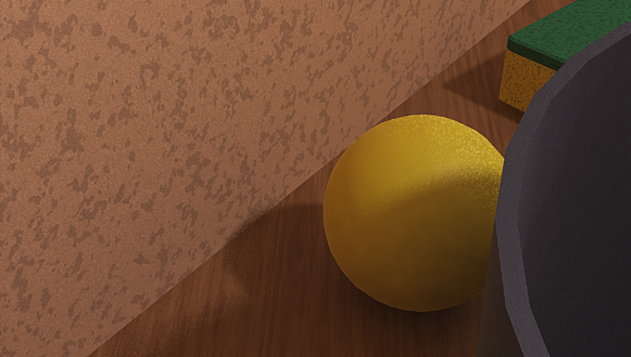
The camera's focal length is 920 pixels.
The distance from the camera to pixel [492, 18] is 41.7 centimeters.
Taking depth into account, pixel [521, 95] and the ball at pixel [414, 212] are 13.9 centimeters apart.
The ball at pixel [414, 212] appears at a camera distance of 23.8 centimeters.
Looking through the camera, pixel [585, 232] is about 19.8 centimeters away.
